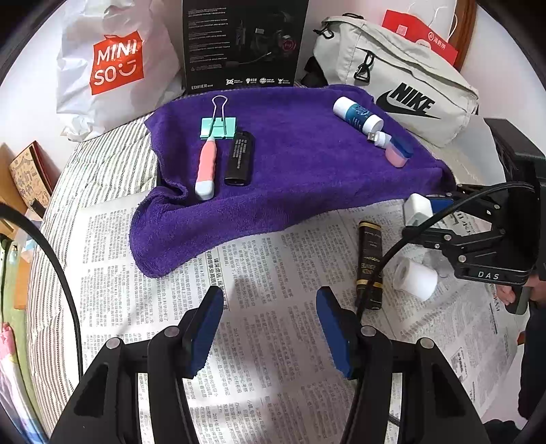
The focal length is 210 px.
| depth of the point at (292,188) (cm) | 15 |
| depth of the point at (312,162) (cm) | 21 |
| depth of the point at (244,354) (cm) | 12 |
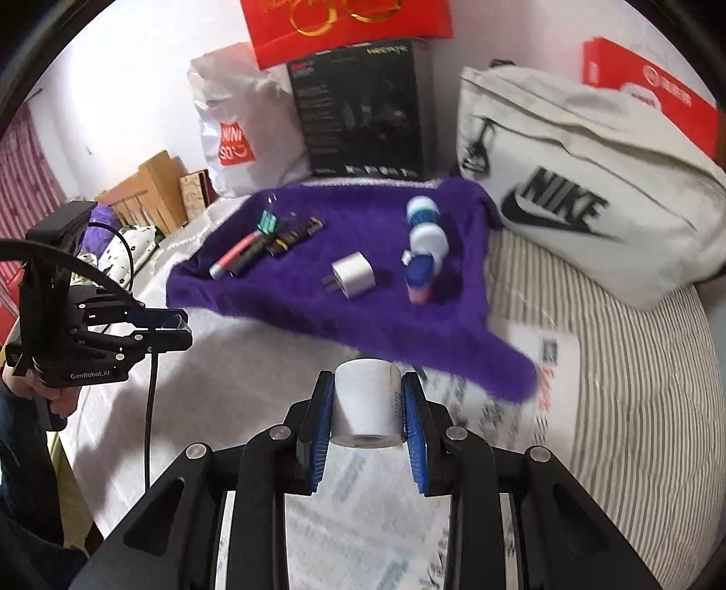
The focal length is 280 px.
| depth of the point at (263,224) (cm) | 36 |
| depth of the point at (487,435) (cm) | 16 |
| depth of the point at (388,521) (cm) | 13 |
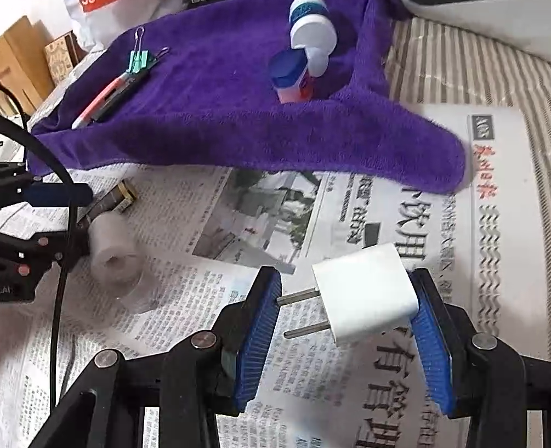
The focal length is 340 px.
| depth of the point at (413,256) (cm) | 14 |
| depth of the point at (502,346) (cm) | 6 |
| depth of the point at (90,114) (cm) | 31 |
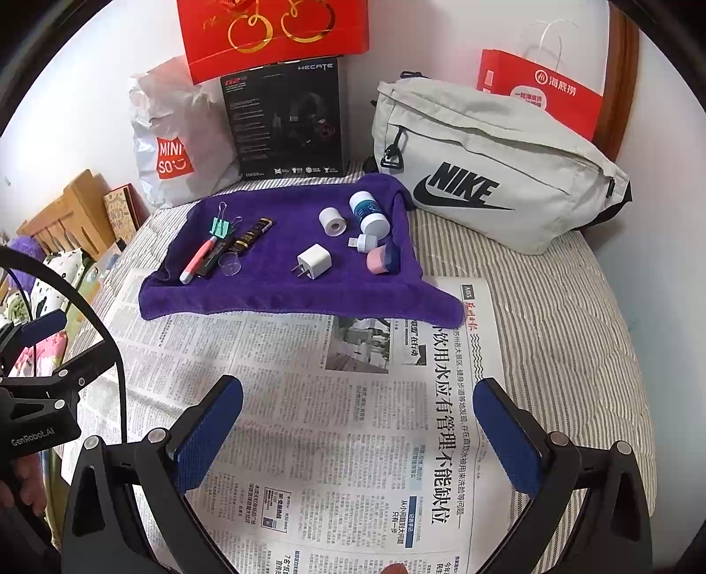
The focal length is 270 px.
| depth of the point at (372,118) (cm) | 44 |
| depth of the point at (457,366) (cm) | 25 |
| depth of the point at (376,196) (cm) | 39 |
